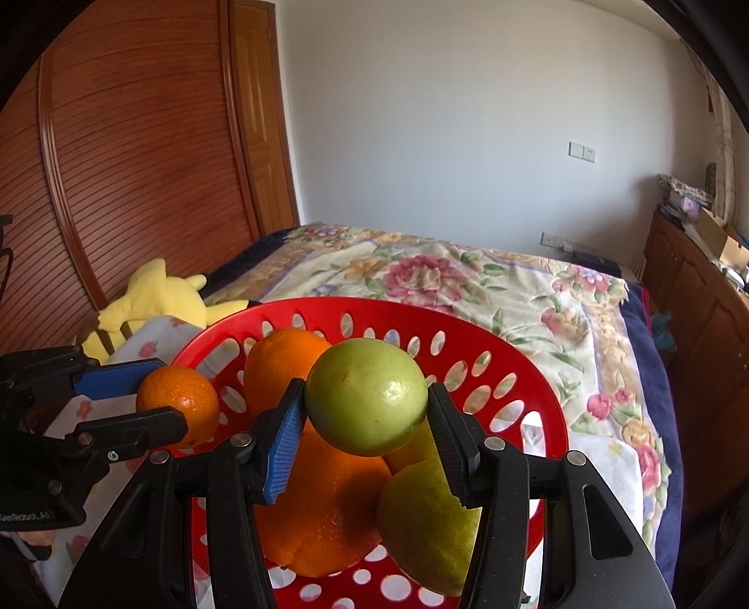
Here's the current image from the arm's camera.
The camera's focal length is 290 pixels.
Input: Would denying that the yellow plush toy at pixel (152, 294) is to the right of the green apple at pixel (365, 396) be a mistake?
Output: No.
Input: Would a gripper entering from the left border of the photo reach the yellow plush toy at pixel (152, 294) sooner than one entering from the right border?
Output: Yes.
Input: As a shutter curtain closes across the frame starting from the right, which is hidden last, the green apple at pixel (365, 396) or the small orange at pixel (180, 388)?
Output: The small orange.
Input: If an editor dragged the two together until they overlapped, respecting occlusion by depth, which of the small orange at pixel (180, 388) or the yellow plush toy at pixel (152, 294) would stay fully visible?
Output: The small orange.
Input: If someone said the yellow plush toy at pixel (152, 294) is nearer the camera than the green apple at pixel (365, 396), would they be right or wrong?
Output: Wrong.
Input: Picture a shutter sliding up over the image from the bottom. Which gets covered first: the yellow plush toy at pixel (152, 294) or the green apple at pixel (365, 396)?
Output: The green apple.
